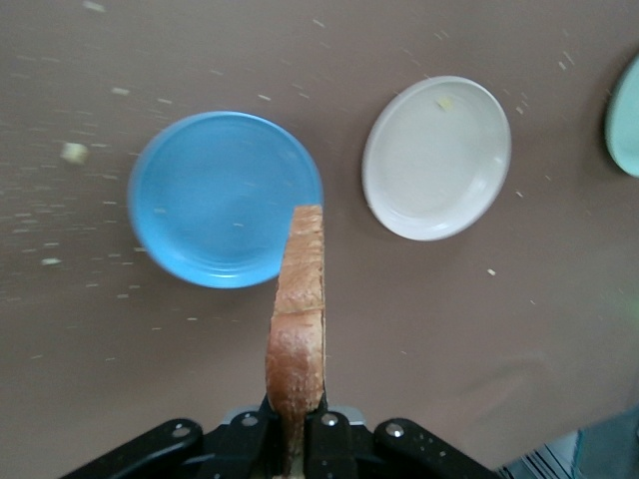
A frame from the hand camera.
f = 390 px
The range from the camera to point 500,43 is 45 centimeters.
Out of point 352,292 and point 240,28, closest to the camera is point 240,28.
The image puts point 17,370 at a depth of 44 centimeters.
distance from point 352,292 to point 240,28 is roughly 35 centimeters
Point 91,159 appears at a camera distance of 38 centimeters.
